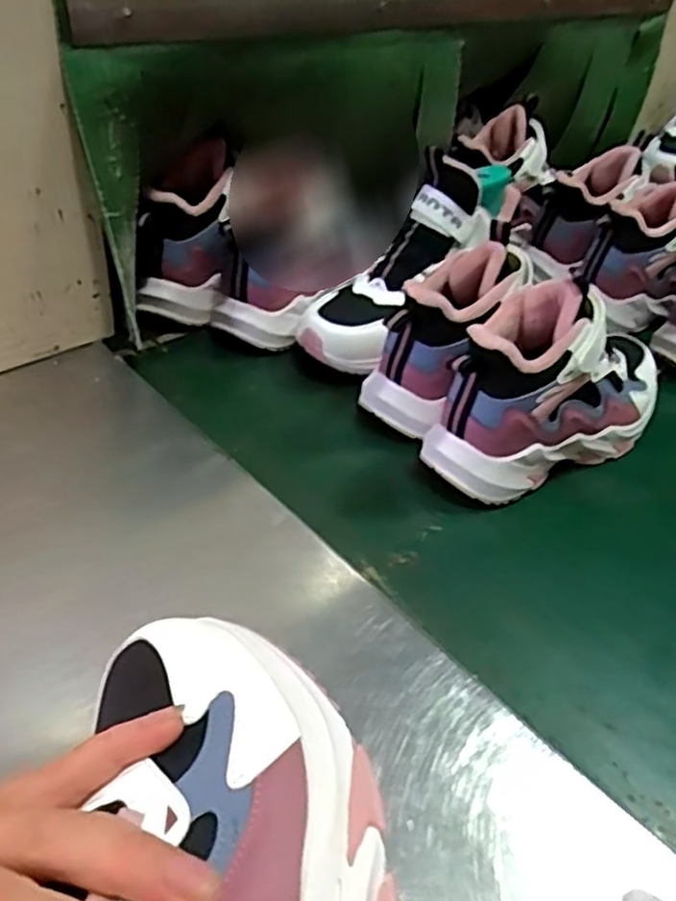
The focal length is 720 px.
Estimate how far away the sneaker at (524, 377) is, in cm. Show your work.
Edge pixels: (422, 461), (600, 296)
Physical size parallel to the image plane ≈ 18.4 cm
Apparent size = √((600 − 422)² + (461 − 296)²) = 243 px
Distance = focal length × physical size / apparent size = 720 × 18.4 / 243 = 54.5 cm
